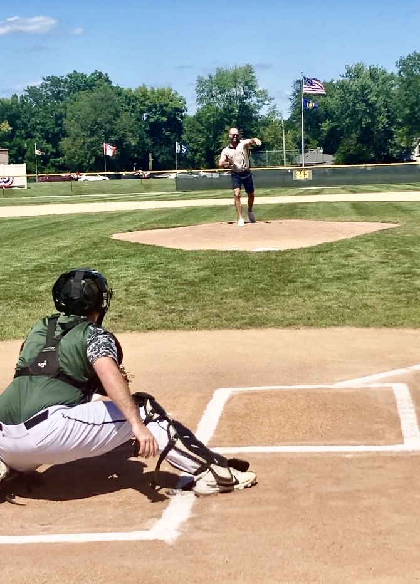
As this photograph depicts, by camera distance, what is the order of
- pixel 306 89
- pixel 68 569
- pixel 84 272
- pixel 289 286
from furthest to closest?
pixel 306 89 > pixel 289 286 > pixel 84 272 > pixel 68 569

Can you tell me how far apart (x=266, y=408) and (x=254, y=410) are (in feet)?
0.29

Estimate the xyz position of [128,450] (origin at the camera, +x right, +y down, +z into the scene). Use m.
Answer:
(-0.55, 1.06, 4.77)

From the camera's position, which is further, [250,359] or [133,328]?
[133,328]

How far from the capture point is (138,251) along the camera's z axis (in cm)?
1279

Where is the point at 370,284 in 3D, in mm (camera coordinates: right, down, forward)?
(2143, -96, 9539)

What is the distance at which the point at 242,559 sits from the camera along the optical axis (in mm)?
3137

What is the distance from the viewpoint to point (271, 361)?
6.49 meters

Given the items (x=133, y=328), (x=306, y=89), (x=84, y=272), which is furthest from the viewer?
(x=306, y=89)

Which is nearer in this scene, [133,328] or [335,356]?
[335,356]

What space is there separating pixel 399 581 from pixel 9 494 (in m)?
2.22

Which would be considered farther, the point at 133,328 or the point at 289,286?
the point at 289,286

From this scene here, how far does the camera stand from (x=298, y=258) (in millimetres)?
11352

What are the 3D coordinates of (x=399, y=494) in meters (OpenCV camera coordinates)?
(0.99, 1.06, 3.74)

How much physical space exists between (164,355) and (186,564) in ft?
12.5

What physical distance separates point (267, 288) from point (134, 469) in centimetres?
535

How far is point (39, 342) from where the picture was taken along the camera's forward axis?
3.89m

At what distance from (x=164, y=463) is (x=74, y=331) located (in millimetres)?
1167

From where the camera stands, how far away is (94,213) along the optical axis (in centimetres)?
2217

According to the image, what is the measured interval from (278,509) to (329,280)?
6.51 meters

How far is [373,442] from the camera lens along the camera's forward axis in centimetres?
452

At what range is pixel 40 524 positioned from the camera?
12.0ft

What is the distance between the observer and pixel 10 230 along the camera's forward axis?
58.9 ft
